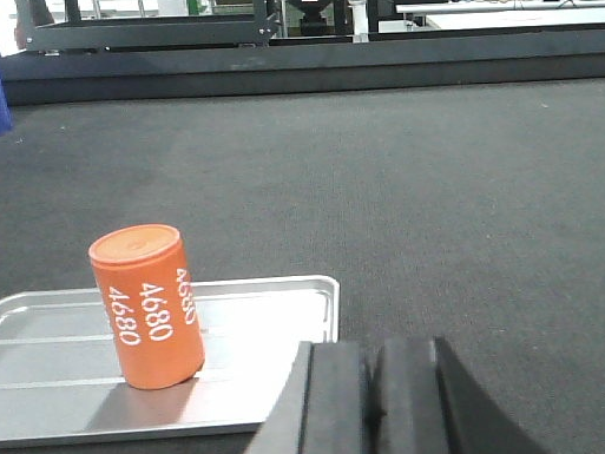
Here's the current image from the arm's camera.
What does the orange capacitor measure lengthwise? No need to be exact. Approx. 9cm.
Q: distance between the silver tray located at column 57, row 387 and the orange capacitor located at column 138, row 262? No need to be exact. Approx. 10cm.
